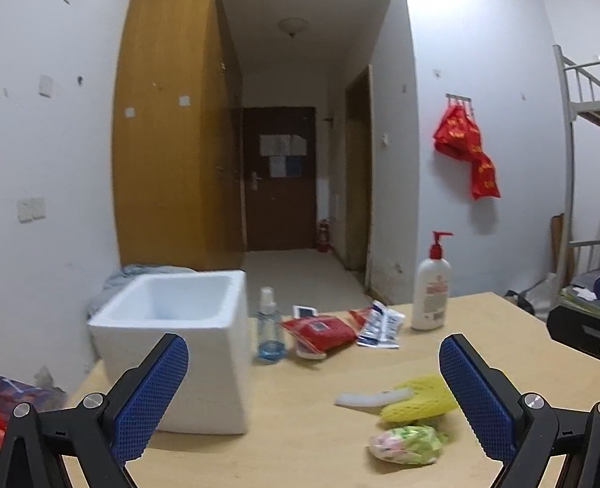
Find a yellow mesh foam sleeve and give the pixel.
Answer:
(418, 400)

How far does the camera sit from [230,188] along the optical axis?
9.577 feet

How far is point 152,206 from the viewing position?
1.628 meters

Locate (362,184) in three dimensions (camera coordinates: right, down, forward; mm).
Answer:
(664, -634, 3136)

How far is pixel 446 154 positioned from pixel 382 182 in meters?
0.692

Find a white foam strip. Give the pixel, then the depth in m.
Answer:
[370, 398], 0.362 m

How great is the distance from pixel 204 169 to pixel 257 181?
7.980 feet

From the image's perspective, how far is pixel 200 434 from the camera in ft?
1.026

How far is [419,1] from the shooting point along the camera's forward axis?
4.576 feet

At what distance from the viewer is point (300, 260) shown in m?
3.806

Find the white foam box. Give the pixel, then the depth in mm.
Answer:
(215,372), 292 mm

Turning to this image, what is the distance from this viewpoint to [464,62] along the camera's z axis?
59.48 inches

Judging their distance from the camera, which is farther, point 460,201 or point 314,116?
point 314,116

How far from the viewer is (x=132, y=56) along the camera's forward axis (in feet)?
4.600

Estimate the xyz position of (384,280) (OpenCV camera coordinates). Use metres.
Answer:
(0.666, 0.285, 2.295)

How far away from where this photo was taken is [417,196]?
1.711 meters

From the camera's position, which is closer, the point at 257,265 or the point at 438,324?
the point at 438,324

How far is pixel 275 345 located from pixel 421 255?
1500 millimetres

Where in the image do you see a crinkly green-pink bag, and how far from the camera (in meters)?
[404, 444], 0.265 meters

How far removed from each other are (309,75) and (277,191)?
5.788 feet

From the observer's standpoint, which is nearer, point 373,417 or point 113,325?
point 113,325
